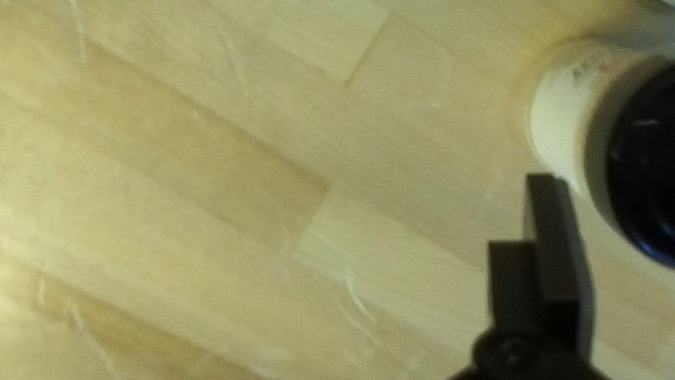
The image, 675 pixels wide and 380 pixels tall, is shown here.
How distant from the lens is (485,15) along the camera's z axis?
0.249 m

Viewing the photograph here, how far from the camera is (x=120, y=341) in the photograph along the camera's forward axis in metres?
0.276

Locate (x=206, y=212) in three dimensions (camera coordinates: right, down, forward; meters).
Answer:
(-0.040, 0.007, 0.266)

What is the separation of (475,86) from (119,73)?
10.9cm

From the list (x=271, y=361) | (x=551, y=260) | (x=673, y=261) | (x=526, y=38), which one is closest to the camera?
(x=551, y=260)

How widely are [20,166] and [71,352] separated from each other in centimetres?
6.2

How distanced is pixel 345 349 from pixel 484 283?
0.052 metres

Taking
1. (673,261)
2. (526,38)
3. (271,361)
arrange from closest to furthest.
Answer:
(673,261), (526,38), (271,361)

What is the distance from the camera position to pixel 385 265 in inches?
10.50

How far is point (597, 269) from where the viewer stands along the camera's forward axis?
0.263 meters

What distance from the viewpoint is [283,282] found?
0.270 m

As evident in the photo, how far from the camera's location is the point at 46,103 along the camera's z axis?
262 millimetres

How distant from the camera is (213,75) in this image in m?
0.258

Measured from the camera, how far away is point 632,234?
6.13 inches

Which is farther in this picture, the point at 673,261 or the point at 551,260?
the point at 673,261

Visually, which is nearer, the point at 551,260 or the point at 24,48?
the point at 551,260

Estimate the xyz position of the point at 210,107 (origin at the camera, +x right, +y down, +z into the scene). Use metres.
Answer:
(-0.038, -0.026, 0.260)

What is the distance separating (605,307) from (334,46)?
0.414 feet

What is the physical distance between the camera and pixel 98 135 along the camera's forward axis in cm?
26.3

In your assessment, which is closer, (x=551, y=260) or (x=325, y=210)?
(x=551, y=260)

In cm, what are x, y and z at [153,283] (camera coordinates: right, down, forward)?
(-5.8, 3.0, 27.2)

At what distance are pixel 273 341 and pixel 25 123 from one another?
102mm

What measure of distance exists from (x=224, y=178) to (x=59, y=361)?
0.081 meters
